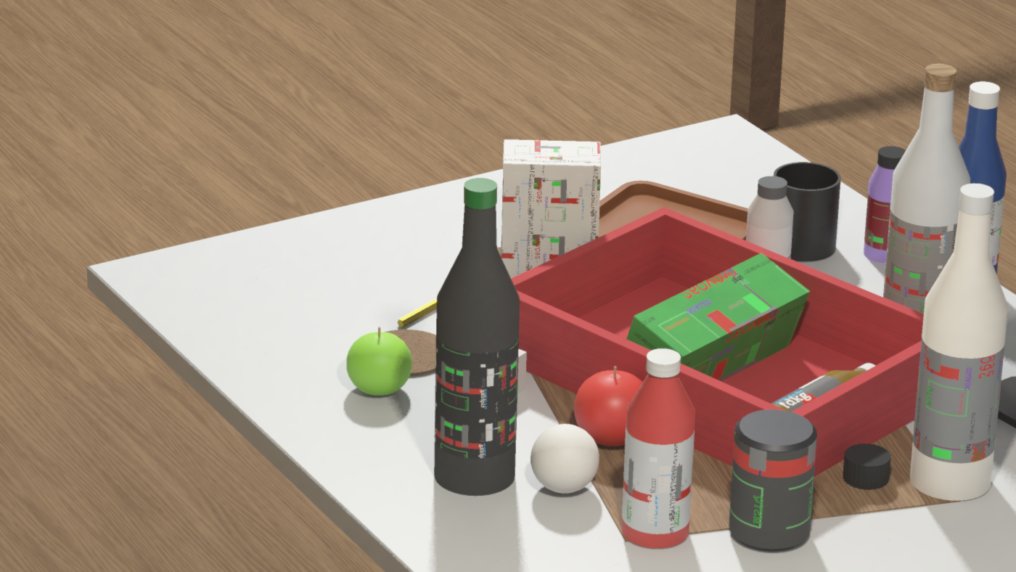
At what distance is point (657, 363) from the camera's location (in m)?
3.098

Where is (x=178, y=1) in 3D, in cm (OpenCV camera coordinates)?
(-55.4, -47.9, 588.8)

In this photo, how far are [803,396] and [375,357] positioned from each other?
0.413 m

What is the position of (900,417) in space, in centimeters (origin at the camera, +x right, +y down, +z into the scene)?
(37.8, 12.6, 336.7)

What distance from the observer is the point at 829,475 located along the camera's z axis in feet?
10.789

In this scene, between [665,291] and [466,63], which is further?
[466,63]

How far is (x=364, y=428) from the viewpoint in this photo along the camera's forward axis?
10.994 ft

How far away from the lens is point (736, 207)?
376.7 centimetres

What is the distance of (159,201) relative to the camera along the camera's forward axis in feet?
17.059

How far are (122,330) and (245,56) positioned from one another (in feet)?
3.153

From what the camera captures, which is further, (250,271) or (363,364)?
(250,271)

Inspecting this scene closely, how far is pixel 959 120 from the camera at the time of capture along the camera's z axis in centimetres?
552.6

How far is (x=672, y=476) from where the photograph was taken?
313.2 centimetres

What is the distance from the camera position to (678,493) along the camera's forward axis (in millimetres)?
3145

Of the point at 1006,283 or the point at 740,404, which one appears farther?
the point at 1006,283

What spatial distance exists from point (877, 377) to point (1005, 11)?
272.2 centimetres

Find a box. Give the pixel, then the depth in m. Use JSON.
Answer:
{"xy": [548, 200], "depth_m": 3.544}

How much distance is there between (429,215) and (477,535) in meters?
0.664
